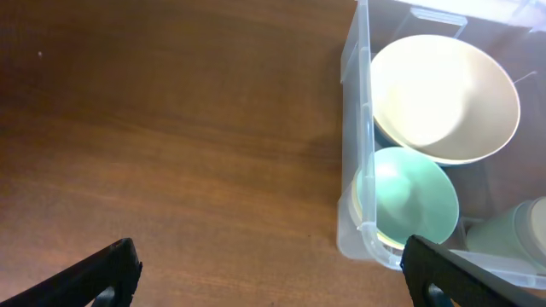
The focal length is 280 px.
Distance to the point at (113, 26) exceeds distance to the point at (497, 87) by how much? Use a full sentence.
From the camera, the point at (113, 26) is more distant than the point at (497, 87) by 85 mm.
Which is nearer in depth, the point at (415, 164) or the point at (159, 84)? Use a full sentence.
Looking at the point at (415, 164) and the point at (159, 84), the camera sits closer to the point at (415, 164).
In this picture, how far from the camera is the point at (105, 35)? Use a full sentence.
From the lens, the point at (105, 35) is about 462 mm away.
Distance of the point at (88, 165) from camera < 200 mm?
no
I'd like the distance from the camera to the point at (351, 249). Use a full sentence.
The photo places the point at (351, 249) at a depth of 331 mm.
